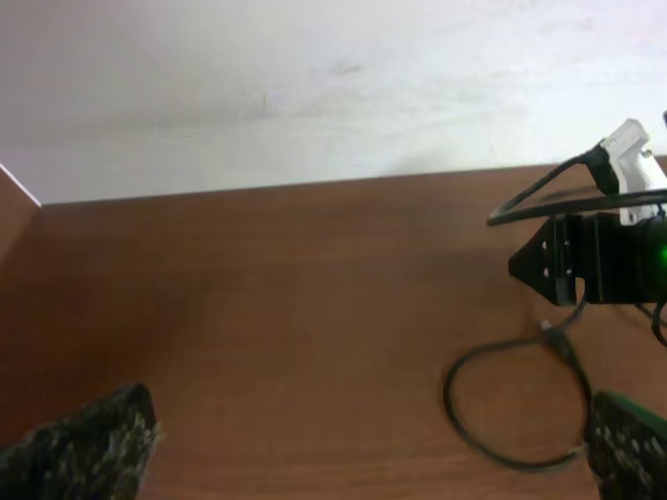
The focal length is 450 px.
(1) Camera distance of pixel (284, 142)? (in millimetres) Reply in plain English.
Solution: Somewhere near 638mm.
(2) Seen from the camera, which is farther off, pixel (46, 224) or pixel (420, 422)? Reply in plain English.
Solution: Pixel (46, 224) sits farther back.
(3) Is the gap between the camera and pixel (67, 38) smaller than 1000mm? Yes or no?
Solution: Yes
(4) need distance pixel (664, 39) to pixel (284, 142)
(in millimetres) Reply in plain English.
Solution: ~483mm
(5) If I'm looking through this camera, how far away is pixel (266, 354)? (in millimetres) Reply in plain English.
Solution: Pixel (266, 354) sits about 513mm away.
